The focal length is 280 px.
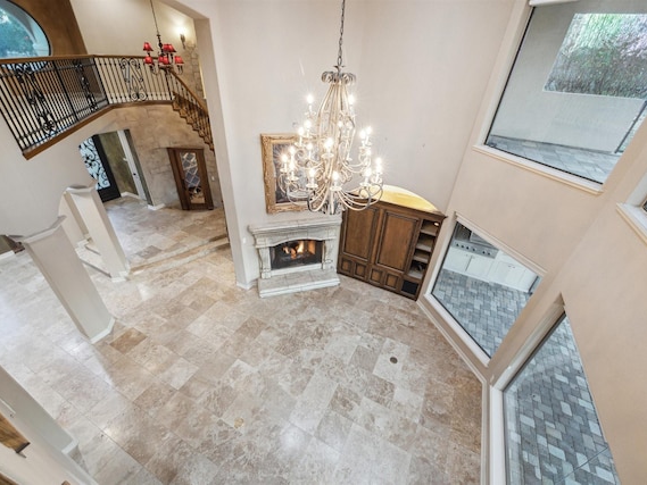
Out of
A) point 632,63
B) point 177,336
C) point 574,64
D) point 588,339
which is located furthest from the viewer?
point 177,336

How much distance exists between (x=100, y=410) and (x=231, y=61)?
529 cm

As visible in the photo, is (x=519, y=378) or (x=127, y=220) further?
(x=127, y=220)

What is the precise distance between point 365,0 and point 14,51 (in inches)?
333

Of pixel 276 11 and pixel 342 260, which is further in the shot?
pixel 342 260

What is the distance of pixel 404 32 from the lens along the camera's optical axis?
423cm

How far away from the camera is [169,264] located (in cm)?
678

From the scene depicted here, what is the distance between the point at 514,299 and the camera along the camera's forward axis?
466 centimetres

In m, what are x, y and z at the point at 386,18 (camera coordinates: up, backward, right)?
(3.37, -4.28, 0.95)

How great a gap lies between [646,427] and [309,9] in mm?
5401

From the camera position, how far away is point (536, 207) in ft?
11.1

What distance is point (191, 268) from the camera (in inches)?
267

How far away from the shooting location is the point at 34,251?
3732mm

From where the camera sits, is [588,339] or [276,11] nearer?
[588,339]

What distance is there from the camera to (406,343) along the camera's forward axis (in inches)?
204

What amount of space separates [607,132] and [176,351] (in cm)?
648

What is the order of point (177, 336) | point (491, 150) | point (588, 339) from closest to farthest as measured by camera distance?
point (588, 339) → point (491, 150) → point (177, 336)

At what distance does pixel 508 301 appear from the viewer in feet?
15.9

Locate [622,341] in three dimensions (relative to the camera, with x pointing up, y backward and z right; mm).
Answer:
(-657, -1873, 1985)

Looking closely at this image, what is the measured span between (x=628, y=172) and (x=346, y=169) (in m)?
2.43

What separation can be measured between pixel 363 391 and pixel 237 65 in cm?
523

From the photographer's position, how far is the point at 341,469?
358 cm

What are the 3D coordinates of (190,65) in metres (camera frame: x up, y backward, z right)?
(5.16, -8.31, -3.86)
